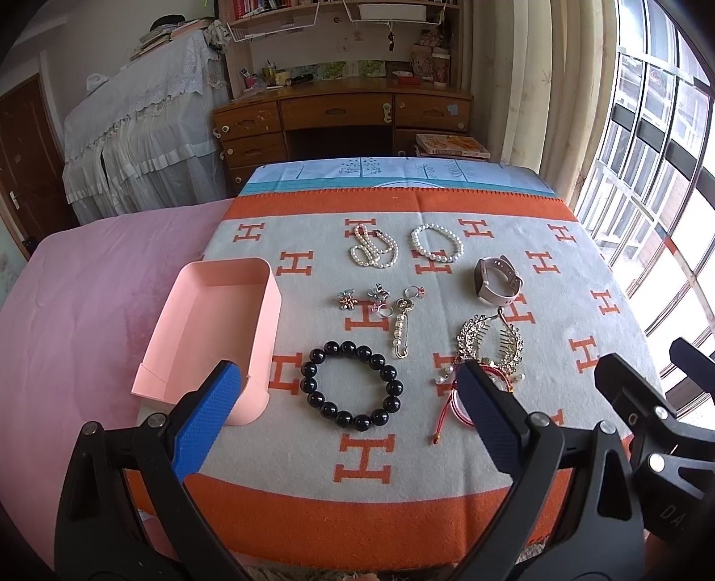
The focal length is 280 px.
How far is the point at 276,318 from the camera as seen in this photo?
287 mm

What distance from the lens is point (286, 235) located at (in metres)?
0.393

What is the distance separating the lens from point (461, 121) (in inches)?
38.67

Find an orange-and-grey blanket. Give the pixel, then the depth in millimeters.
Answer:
(447,465), 182 millimeters

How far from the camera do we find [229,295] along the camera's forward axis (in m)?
0.319

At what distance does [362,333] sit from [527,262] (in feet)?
0.831

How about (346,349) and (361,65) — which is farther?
(361,65)

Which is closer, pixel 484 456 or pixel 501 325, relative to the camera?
pixel 484 456

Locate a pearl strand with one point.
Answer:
(372, 247)

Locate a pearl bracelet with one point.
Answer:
[438, 242]

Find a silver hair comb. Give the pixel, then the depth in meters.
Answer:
[489, 341], 0.256 meters

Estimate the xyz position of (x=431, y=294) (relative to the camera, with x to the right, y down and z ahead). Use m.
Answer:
(0.092, 0.017, 0.304)

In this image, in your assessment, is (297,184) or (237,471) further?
(297,184)

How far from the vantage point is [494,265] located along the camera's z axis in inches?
12.57

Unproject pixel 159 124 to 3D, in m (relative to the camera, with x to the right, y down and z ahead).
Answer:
(-0.962, -0.784, 0.964)

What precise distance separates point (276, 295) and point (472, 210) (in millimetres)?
329

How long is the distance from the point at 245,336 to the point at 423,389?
7.53 inches

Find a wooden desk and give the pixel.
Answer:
(343, 112)

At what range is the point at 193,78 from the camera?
91.5 centimetres

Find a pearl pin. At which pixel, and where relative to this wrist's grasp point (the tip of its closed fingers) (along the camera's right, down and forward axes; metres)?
(402, 328), offset (0.054, 0.015, 0.147)

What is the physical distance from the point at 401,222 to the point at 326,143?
0.975 metres

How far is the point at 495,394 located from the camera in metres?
0.081

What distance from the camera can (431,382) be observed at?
0.773ft
